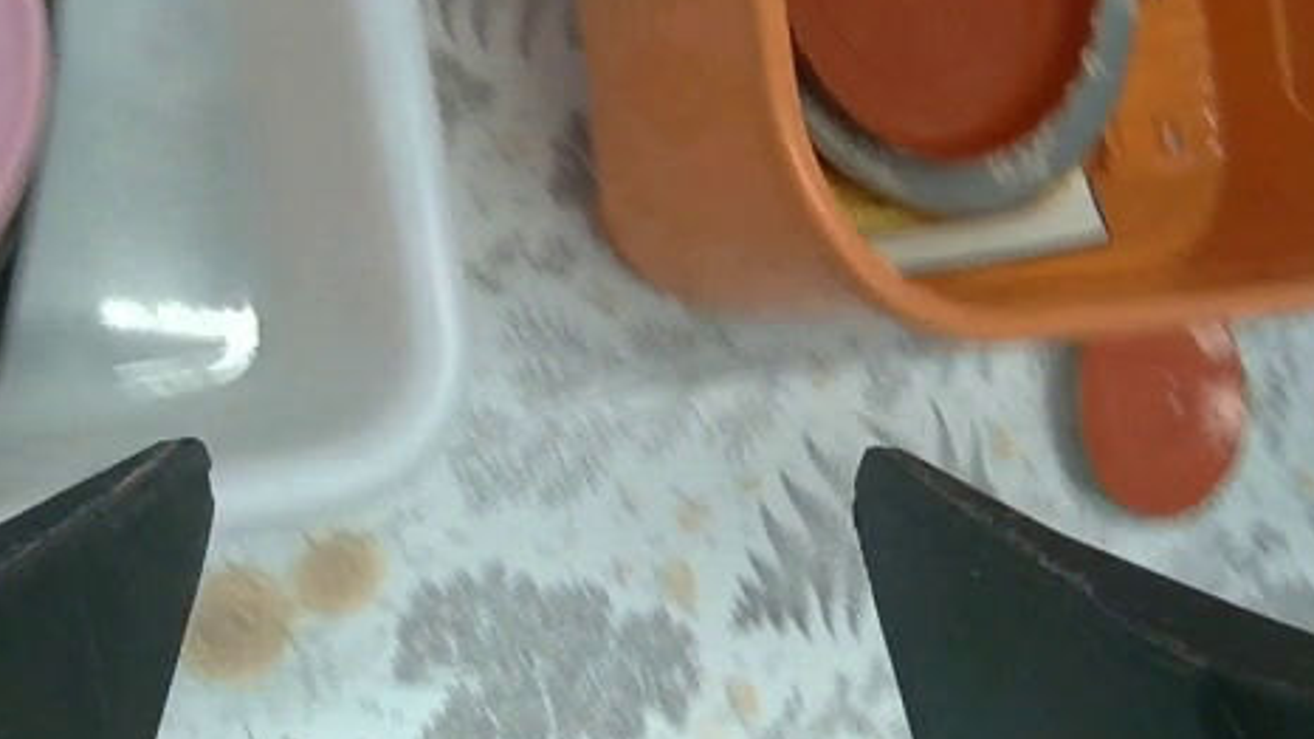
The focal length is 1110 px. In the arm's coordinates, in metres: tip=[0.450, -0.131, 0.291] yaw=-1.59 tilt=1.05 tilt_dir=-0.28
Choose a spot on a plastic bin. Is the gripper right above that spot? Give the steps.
Plastic bin: pixel (241, 269)
Where the gripper would land: (307, 466)
Offset right in the picture ≈ 0.000 m
Offset up in the picture ≈ 0.070 m
Picture right, in the arm's axes = (cos(yaw), sin(yaw)) = (cos(-1.59), sin(-1.59)) = (-0.019, -1.000)
Picture up, in the arm's axes = (-sin(yaw), cos(yaw)) = (1.000, -0.019)
Move = offset right × picture right + offset up × picture up = 0.000 × (-0.019, -1.000) + 0.070 × (1.000, -0.019) = (0.070, -0.001) m
Target = tip + move = (0.450, -0.131) + (0.070, -0.001) = (0.520, -0.132) m
Distance to move = √(0.070² + (-0.001)²) = 0.070 m
Lined up (within 0.02 m)? 0.070 ≥ 0.02, so no
